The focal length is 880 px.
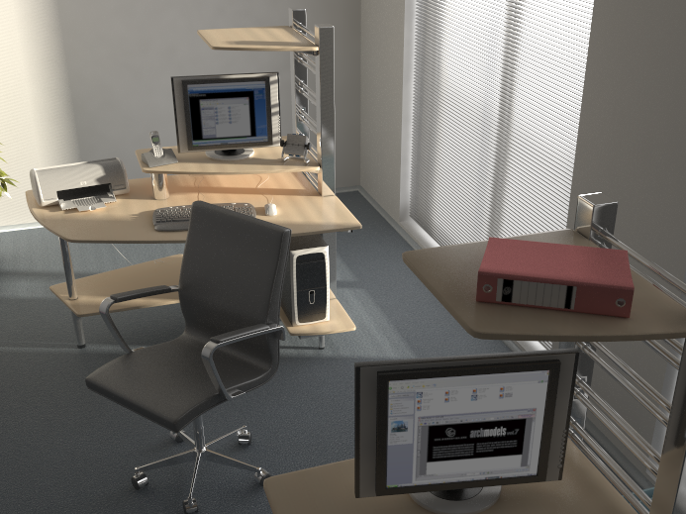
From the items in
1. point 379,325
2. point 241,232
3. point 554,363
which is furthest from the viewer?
point 379,325

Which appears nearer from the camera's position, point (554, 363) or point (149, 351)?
point (554, 363)

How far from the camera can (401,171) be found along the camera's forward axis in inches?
228

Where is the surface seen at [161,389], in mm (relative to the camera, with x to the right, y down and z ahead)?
(-660, 485, 3230)

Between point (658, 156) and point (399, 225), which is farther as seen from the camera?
point (399, 225)

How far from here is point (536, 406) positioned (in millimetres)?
2025

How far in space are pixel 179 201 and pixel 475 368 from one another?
9.00 feet

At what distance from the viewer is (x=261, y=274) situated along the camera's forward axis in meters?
3.35

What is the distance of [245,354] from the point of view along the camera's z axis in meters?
3.51

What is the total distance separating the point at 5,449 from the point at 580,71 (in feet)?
9.63

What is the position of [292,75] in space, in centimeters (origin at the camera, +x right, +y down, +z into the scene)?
(-26, -95, 471)

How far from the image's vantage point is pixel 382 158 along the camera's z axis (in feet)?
20.0

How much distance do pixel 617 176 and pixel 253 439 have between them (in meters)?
1.90

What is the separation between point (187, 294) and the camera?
3.58 metres

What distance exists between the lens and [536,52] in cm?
406

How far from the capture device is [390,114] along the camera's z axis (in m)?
5.82

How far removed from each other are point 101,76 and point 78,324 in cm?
195

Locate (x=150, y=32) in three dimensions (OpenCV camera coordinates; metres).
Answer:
(-1.21, -1.42, 5.73)

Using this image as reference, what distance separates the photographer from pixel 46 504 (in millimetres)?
3482

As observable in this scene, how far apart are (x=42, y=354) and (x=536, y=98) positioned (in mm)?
2754

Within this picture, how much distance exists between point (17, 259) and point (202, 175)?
5.05 feet

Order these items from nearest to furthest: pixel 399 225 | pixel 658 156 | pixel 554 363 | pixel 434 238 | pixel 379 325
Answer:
1. pixel 554 363
2. pixel 658 156
3. pixel 379 325
4. pixel 434 238
5. pixel 399 225
